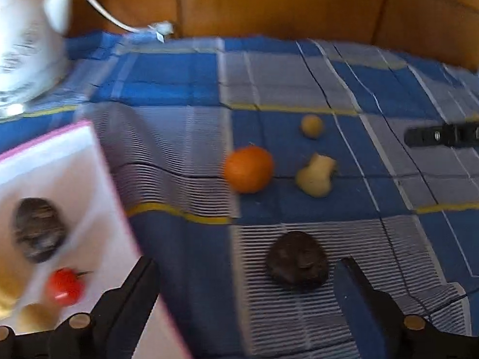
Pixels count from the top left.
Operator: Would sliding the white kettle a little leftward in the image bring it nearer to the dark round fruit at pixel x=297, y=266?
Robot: no
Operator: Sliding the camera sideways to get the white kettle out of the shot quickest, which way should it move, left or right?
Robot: right
